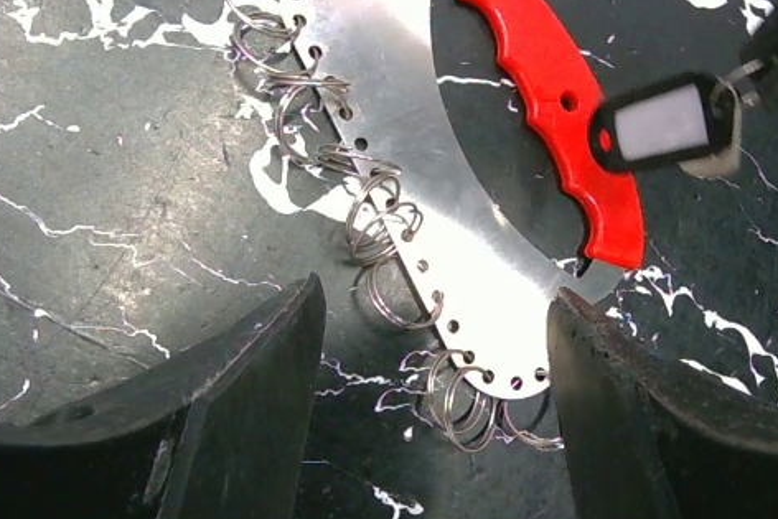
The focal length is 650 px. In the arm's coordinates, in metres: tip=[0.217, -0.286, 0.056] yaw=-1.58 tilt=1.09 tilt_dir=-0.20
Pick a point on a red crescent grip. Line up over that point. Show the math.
Red crescent grip: at (541, 56)
Going straight down, the gripper lands at: (383, 312)
Error right in the image ≈ 0.049 m
Error up in the image ≈ 0.083 m
Image right, in the arm's axes = (cos(yaw), sin(yaw)) = (cos(-1.58), sin(-1.58)) = (-0.009, -1.000)
Image up, in the arm's axes = (-sin(yaw), cos(yaw)) = (1.000, -0.009)
Move = error right × image right + error up × image up = 0.049 × (-0.009, -1.000) + 0.083 × (1.000, -0.009) = (0.083, -0.050) m
Goal = tip + move = (0.217, -0.286) + (0.083, -0.050) = (0.300, -0.336) m
Length of the move = √(0.083² + (-0.050)²) = 0.097 m
Lined up before moving (within 0.02 m)? 0.097 ≥ 0.02, so no
